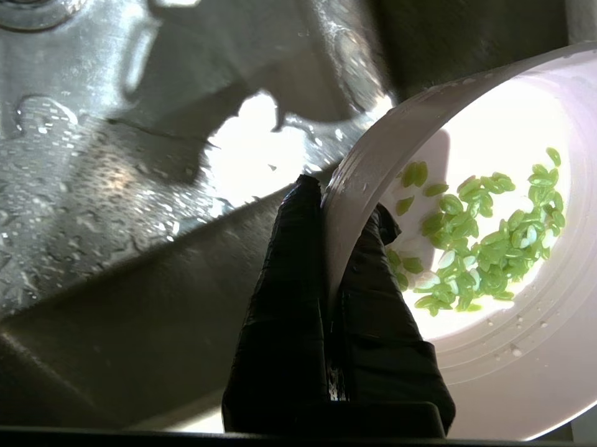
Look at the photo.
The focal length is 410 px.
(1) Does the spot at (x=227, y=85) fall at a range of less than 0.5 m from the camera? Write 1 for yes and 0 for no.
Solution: 1
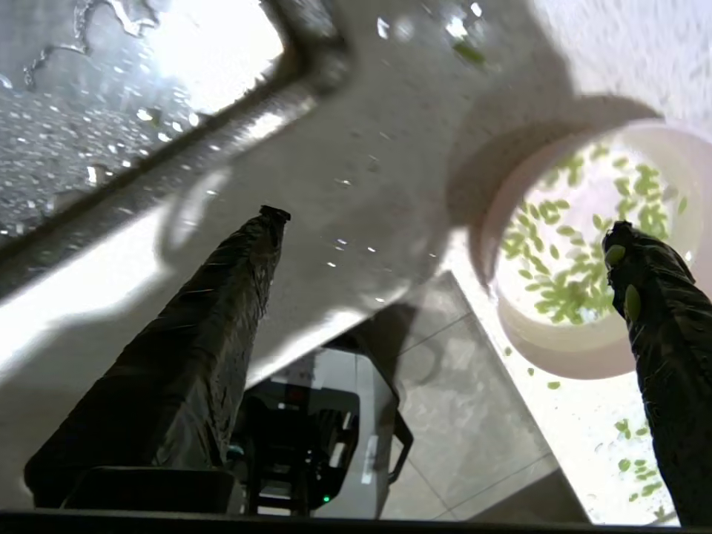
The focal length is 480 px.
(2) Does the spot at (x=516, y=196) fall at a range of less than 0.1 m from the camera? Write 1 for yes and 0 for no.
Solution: 0
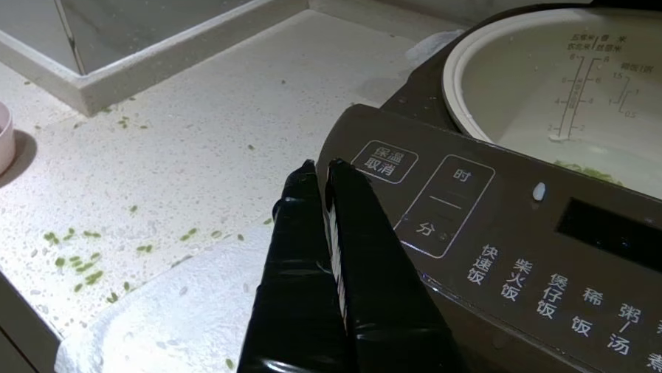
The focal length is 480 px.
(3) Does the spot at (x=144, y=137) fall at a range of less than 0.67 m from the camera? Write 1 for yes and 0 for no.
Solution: 1
